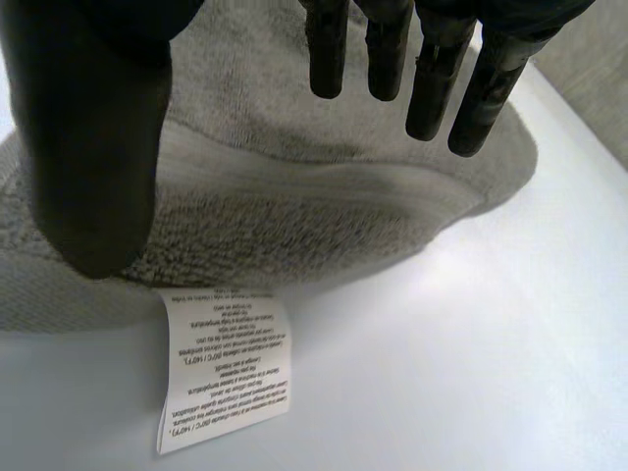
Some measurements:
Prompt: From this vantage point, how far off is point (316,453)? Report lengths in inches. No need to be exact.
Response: I'd estimate 5 inches.

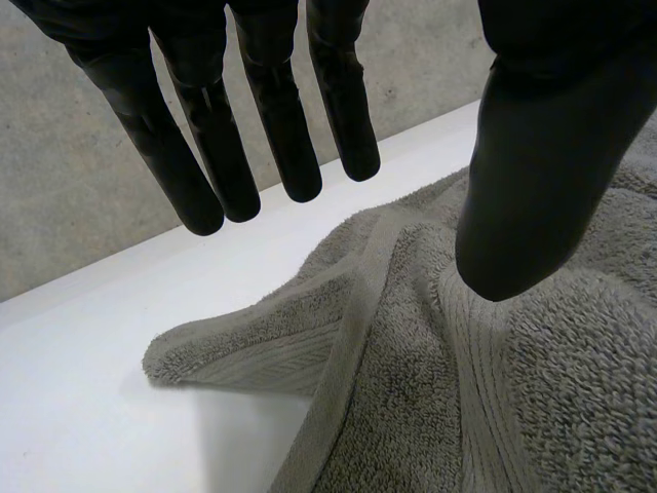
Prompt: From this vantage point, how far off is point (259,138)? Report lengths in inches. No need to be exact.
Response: I'd estimate 27 inches.

